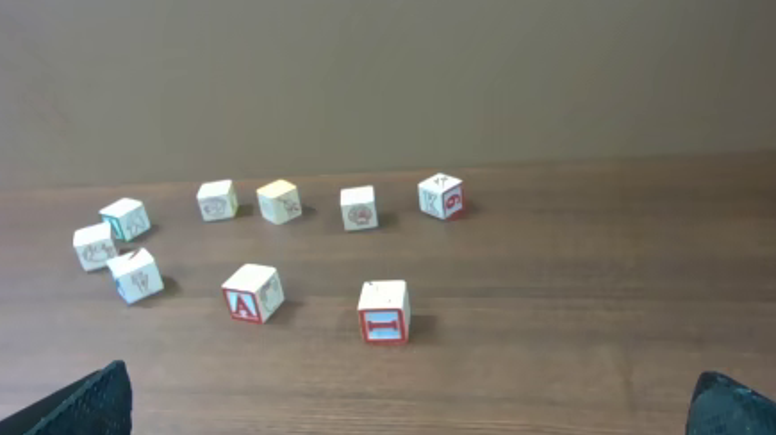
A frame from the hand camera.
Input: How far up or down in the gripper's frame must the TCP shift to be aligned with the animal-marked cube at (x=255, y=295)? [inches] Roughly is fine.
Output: down by 7
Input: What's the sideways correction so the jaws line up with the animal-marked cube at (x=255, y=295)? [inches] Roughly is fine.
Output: left by 4
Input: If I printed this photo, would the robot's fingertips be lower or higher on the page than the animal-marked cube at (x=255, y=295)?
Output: lower
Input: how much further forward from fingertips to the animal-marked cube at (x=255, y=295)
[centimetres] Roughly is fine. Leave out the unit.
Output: 27
